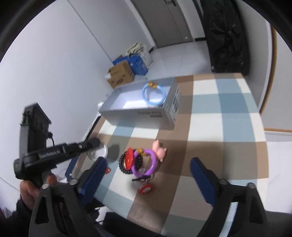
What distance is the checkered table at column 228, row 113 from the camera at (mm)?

Relative to the camera, the checkered table at column 228, row 113 sits at a depth of 179 mm.

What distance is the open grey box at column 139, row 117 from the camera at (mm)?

Relative to the camera, the open grey box at column 139, row 117 sits at a depth of 218 mm.

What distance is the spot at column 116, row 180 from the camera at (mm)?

Relative to the camera, the spot at column 116, row 180 sits at a depth of 196 mm.

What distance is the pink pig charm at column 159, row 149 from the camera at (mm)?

Relative to the camera, the pink pig charm at column 159, row 149 sits at a depth of 179 mm.

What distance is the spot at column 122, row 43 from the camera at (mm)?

Relative to the camera, the spot at column 122, row 43 sits at a depth of 1328 mm.

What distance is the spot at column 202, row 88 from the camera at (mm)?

Relative to the camera, the spot at column 202, row 88 sits at a depth of 251 mm.

